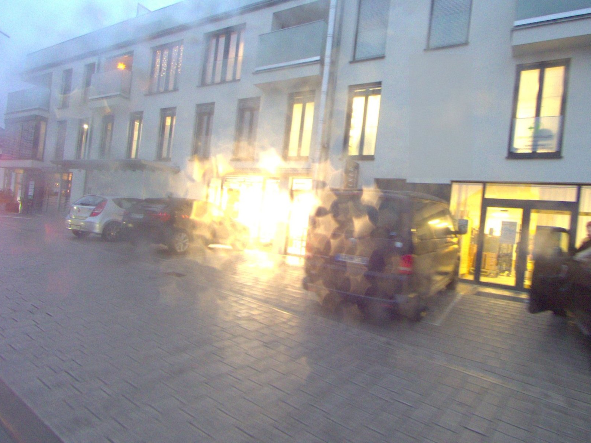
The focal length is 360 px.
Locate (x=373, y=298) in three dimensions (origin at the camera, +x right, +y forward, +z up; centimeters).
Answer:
(111, 509, -104)

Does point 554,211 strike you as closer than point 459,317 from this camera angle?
No

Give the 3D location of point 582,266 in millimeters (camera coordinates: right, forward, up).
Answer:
(4596, 5634, -700)

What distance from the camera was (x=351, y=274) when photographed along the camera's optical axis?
17.5 ft

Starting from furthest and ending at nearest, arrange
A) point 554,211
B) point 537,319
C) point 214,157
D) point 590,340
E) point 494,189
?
point 214,157, point 494,189, point 554,211, point 537,319, point 590,340

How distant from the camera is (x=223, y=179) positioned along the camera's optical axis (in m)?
15.3

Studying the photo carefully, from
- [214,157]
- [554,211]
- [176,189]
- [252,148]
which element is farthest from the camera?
[176,189]

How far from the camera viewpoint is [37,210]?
79.2ft

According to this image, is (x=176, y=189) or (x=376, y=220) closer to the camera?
(x=376, y=220)

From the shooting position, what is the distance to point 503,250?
958cm

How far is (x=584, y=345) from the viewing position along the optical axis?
194 inches

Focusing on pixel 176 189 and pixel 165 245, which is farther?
pixel 176 189

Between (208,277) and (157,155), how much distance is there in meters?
12.1

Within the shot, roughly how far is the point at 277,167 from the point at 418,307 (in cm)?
929

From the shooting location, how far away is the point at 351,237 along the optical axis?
17.7 ft

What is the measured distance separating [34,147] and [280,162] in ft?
61.5

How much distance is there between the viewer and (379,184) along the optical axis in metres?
11.6

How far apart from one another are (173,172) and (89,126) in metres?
7.98

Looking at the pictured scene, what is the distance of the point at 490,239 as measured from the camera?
974 centimetres

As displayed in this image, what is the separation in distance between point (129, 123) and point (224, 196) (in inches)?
305

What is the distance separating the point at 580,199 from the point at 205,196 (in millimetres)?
13033

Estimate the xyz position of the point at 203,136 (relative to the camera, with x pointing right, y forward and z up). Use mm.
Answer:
(-4351, 17597, 3861)

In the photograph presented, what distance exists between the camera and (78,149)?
870 inches
